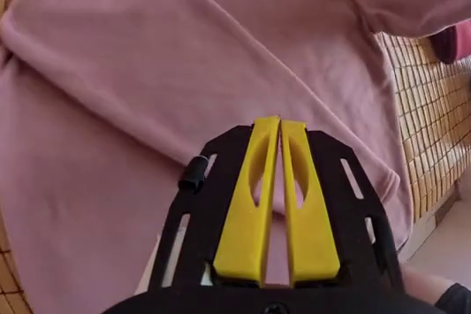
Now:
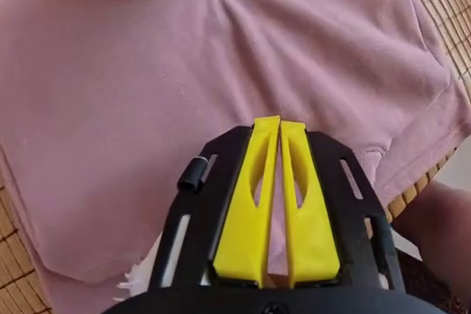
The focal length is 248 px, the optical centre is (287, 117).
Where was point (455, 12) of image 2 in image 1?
[430, 117]
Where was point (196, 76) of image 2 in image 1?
hidden
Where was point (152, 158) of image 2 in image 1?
hidden
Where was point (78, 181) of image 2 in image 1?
[110, 219]
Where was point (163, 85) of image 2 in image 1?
hidden
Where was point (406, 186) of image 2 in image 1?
hidden
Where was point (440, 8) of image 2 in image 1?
[421, 116]
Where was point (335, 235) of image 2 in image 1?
on the gripper
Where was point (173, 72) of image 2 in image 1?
hidden
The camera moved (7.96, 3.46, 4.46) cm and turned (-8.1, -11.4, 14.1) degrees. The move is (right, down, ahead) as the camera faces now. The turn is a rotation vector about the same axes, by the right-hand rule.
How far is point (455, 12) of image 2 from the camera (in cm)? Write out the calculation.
Match in image 1: (430, 117)
Lens distortion: too large to triangulate
Depth ≈ 31.6 cm
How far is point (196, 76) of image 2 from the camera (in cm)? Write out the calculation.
Match in image 1: hidden, so can't triangulate
Depth ≈ 19.0 cm
